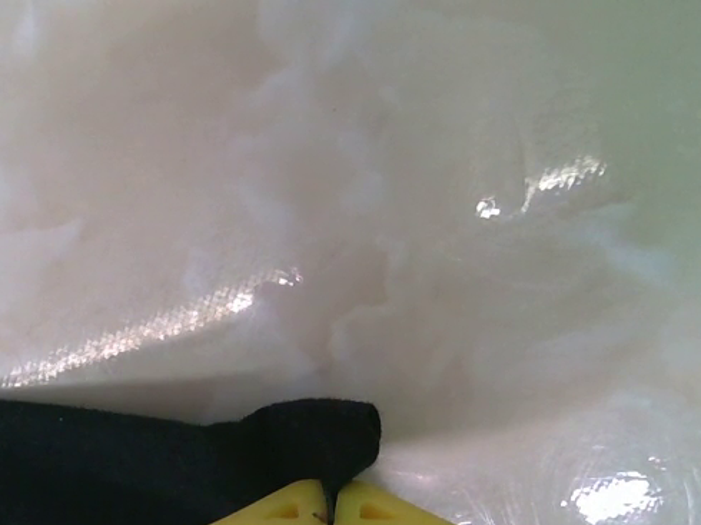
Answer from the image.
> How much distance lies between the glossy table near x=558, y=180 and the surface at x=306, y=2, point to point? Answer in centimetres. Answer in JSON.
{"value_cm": 5.0}
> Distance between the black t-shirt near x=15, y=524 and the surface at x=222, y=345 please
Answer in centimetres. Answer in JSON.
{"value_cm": 5.8}
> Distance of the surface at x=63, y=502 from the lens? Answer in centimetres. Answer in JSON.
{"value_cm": 10.6}
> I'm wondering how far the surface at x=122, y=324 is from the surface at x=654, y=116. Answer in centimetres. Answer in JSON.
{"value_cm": 9.8}
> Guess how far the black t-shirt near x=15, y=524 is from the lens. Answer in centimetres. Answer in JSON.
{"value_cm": 10.7}
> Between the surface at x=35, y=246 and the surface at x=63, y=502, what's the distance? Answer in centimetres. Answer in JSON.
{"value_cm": 5.1}
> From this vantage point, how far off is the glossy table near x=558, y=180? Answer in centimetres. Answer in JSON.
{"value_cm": 9.4}
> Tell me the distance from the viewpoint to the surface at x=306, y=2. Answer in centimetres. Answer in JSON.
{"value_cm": 9.2}
